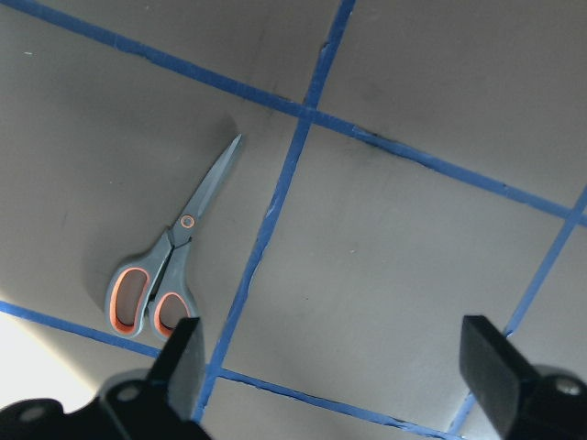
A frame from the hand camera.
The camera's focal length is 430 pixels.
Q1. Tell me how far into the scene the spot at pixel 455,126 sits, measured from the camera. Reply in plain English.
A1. Somewhere near 32.8 centimetres.

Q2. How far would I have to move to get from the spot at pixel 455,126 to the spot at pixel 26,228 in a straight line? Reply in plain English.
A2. approx 34.8 centimetres

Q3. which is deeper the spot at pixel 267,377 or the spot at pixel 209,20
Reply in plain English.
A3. The spot at pixel 267,377, it's more distant.

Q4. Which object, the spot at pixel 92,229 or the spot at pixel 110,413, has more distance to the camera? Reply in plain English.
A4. Probably the spot at pixel 92,229.

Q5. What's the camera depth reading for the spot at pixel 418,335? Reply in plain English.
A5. Depth: 37.9 centimetres.

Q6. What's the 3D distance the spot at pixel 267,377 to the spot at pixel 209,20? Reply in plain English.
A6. About 29.7 centimetres.

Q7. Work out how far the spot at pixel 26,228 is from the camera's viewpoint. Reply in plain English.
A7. Its depth is about 34.2 centimetres.

